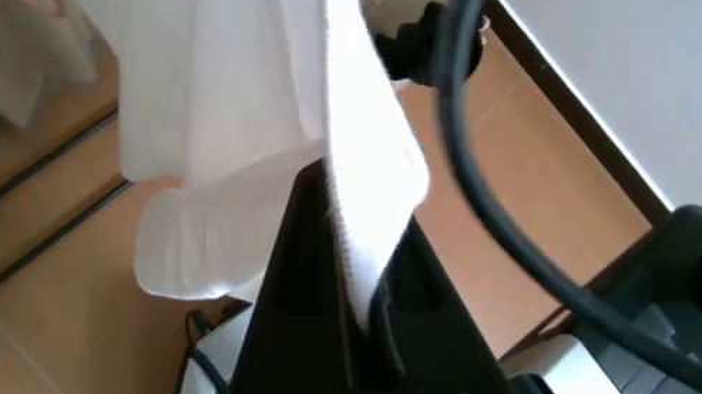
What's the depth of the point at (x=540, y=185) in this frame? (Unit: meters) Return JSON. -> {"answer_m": 1.579}
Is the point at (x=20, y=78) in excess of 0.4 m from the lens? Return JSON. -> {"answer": true}
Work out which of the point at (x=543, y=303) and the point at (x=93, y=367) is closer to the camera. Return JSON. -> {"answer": "point at (x=93, y=367)"}
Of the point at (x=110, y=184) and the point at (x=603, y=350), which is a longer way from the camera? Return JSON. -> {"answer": "point at (x=110, y=184)"}
